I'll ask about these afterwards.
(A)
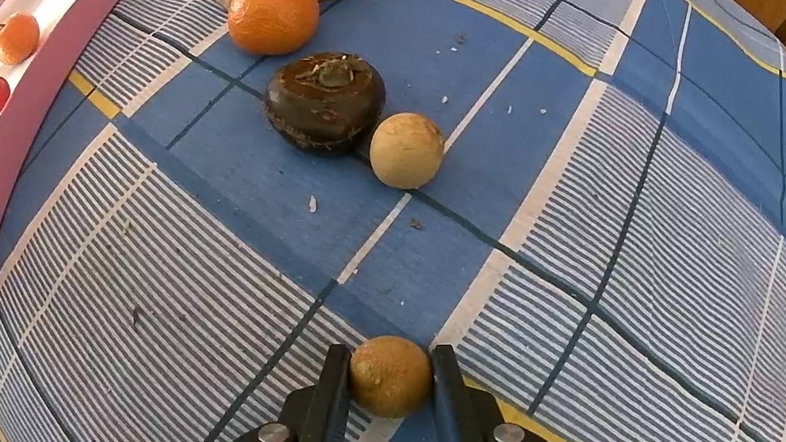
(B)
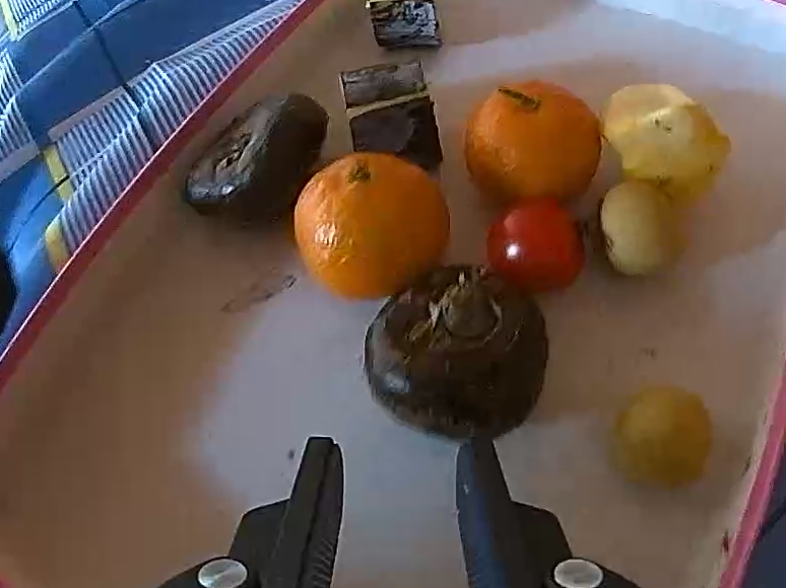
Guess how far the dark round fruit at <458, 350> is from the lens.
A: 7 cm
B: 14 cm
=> B
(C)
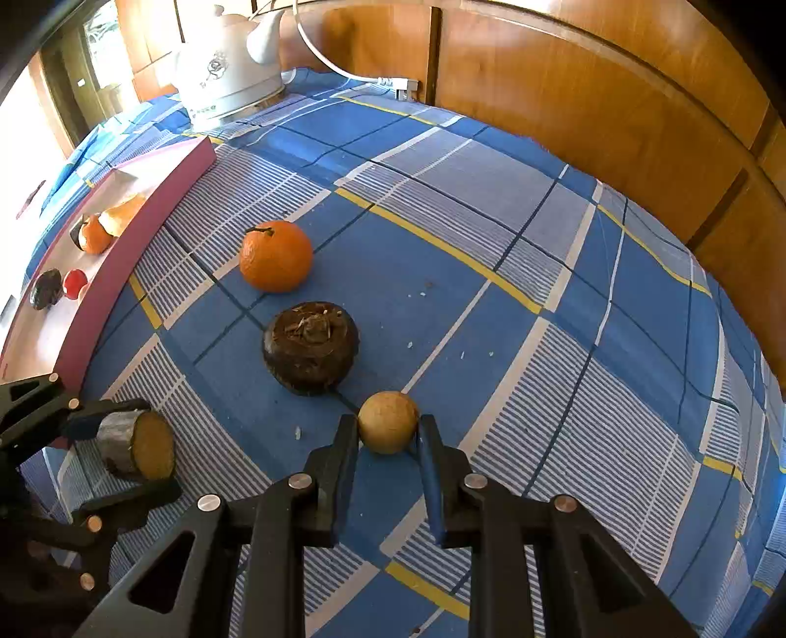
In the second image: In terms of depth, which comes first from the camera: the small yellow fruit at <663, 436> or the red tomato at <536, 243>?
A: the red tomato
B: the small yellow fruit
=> B
